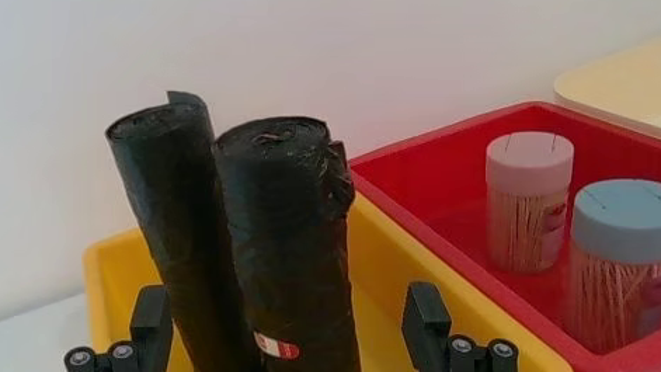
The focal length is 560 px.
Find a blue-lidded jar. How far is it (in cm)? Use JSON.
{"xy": [629, 257], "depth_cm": 25.9}
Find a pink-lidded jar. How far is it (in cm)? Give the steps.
Position in the image: (526, 191)
Edges: (529, 131), (529, 274)
Apparent size = 274 - 131 = 143 px
Real size ≈ 9.2 cm
Distance from the camera = focal length × real size / apparent size = 560 × 9.2 / 143 = 36.0 cm
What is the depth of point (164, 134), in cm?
24.2
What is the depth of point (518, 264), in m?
0.36
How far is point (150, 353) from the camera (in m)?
0.15
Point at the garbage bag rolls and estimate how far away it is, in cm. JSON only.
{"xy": [291, 278], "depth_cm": 21.6}
